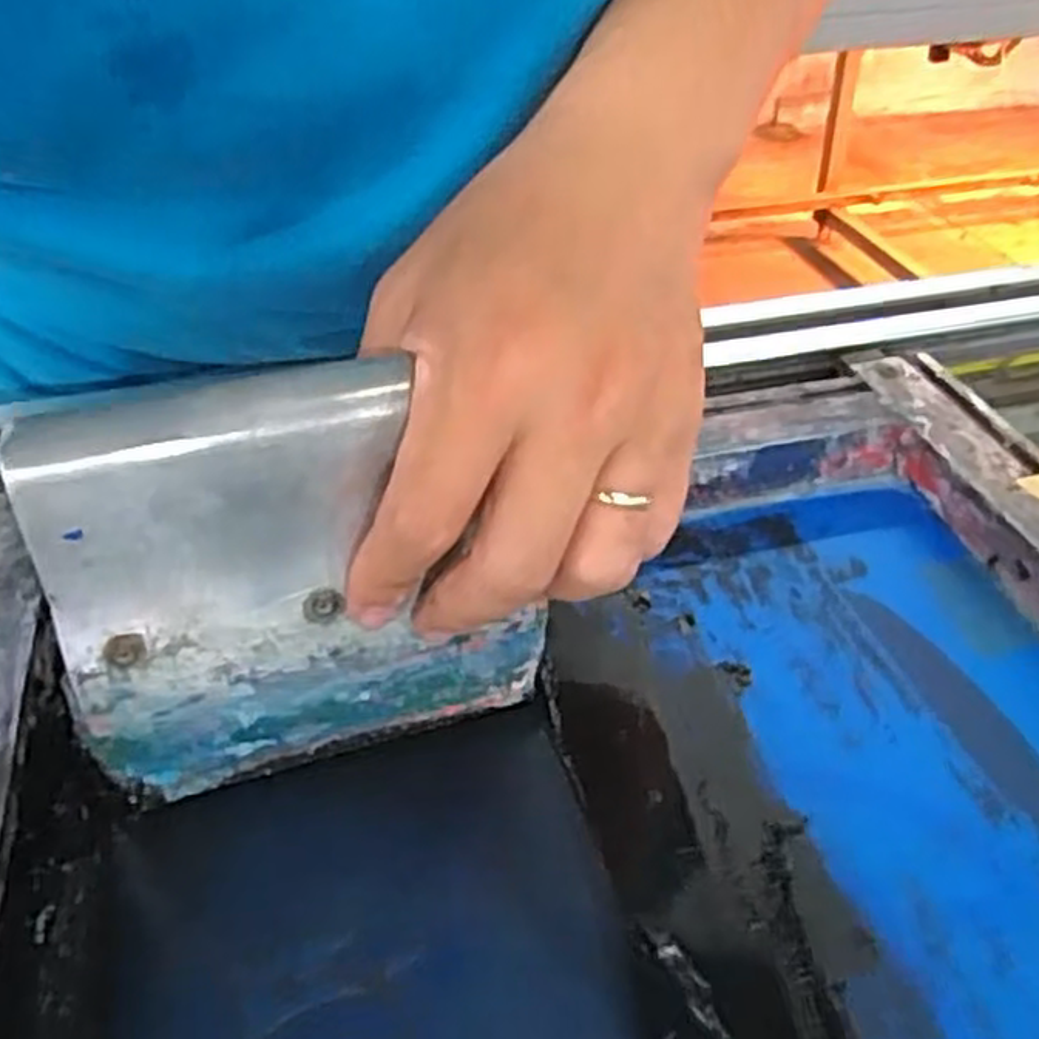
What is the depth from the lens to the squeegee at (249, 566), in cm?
27.7
